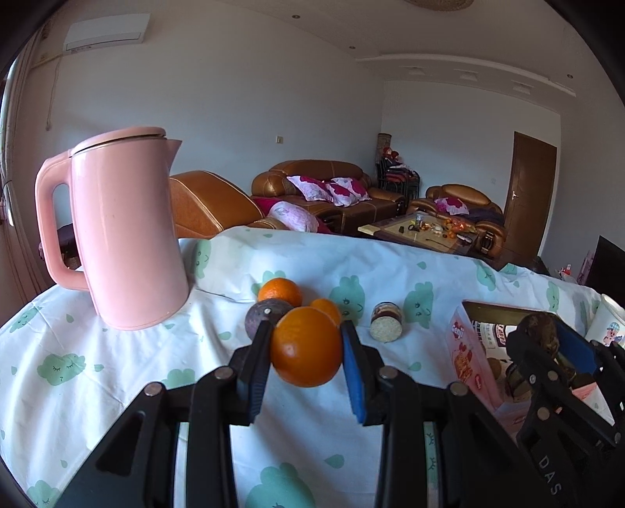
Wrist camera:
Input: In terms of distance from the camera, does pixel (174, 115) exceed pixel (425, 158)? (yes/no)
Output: no
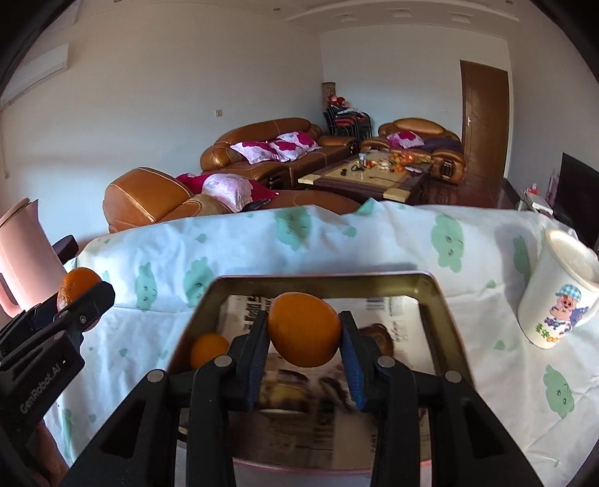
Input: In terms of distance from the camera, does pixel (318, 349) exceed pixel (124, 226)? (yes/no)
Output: no
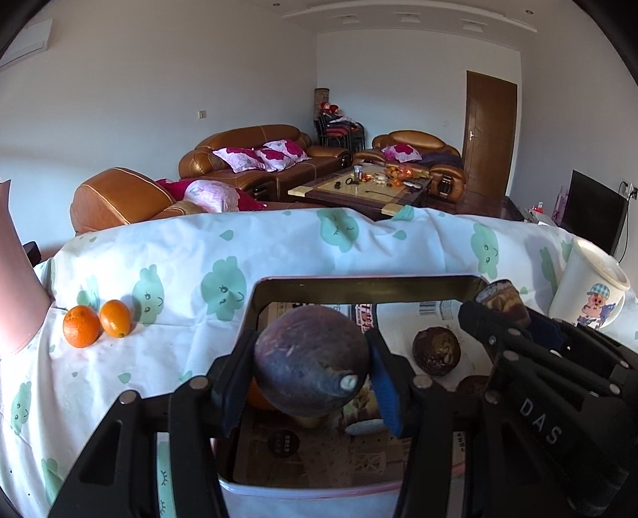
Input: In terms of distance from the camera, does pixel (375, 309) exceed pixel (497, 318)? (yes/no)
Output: yes
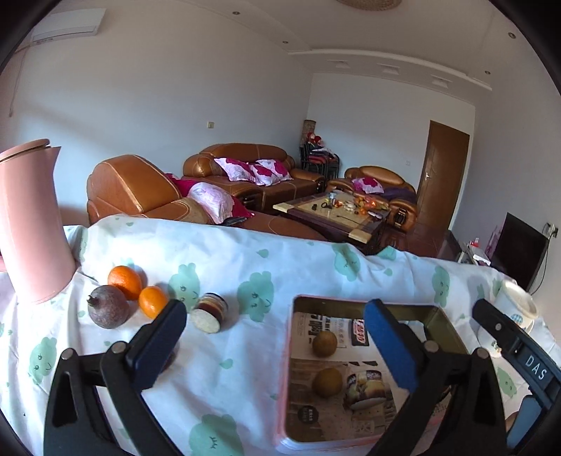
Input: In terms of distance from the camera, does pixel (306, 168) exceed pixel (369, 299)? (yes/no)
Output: yes
